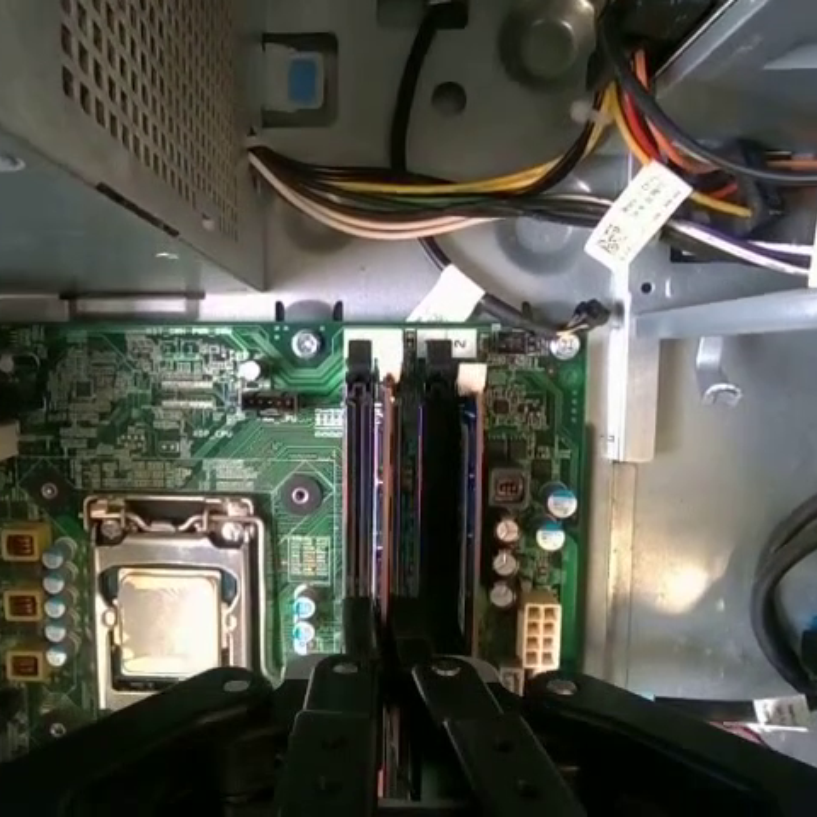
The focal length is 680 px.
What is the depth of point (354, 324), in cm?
19.1
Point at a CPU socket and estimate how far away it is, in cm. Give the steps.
Location: (179, 560)
Edges: (95, 604), (262, 591)
Apparent span = sqrt((262 - 95)^2 + (604 - 591)^2) = 168 px
True span ≈ 4.9 cm
Depth = focal length * true span / apparent span = 680 * 4.9 / 168 = 19.8 cm
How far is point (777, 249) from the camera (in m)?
0.17
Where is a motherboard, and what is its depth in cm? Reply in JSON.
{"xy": [53, 519], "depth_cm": 20.0}
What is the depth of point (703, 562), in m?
0.21
